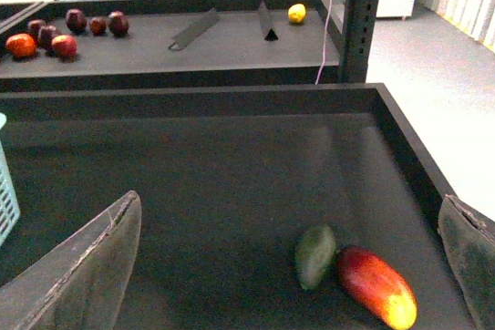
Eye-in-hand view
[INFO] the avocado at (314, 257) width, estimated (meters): 0.053
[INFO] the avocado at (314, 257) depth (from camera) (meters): 0.500
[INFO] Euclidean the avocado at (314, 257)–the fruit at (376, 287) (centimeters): 8.7
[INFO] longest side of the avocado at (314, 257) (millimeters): 94
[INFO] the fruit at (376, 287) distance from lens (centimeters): 46.0
